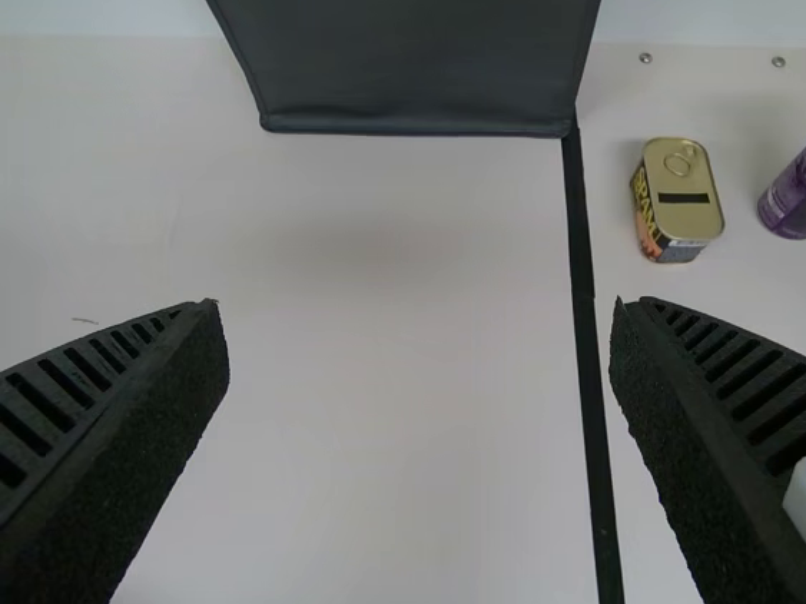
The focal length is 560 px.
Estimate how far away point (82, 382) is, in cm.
8.3
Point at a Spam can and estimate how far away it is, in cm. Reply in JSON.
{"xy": [676, 199], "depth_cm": 46.4}
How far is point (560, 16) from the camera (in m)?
0.429
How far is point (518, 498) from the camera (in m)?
0.408
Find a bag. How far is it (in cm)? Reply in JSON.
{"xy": [361, 35], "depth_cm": 44.8}
